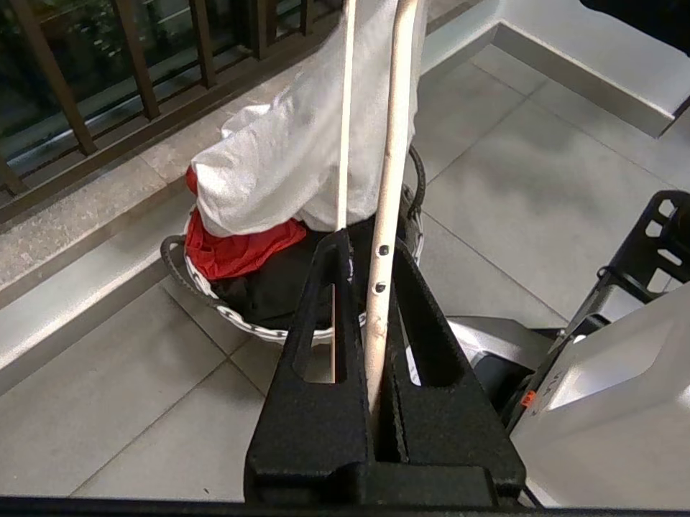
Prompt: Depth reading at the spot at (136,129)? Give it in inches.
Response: Approximately 31.1in.

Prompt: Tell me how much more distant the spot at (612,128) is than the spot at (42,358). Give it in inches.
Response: The spot at (612,128) is farther by 22.7in.

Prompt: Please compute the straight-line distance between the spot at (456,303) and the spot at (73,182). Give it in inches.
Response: Approximately 31.8in.

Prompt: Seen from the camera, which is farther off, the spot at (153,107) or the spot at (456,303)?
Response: The spot at (456,303) is further away.

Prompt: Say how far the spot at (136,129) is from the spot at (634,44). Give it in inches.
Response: Just about 53.1in.

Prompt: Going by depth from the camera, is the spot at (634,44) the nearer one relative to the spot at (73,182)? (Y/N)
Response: N.

